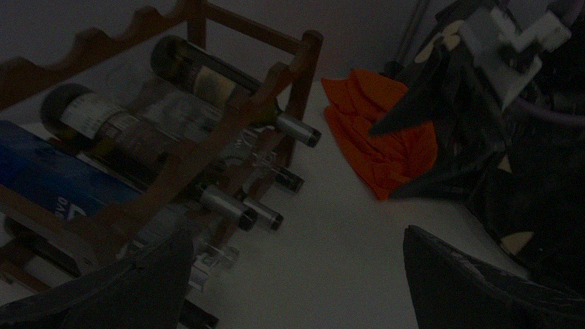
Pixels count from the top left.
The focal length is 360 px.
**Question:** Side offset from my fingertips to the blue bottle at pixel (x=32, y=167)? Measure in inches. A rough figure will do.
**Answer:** Left by 10 in.

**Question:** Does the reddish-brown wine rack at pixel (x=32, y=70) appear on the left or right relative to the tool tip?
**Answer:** Left.

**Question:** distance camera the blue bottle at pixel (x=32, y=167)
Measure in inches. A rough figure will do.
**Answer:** ~14 in.

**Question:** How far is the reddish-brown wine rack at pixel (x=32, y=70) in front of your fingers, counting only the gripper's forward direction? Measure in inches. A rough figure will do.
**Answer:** ~10 in.

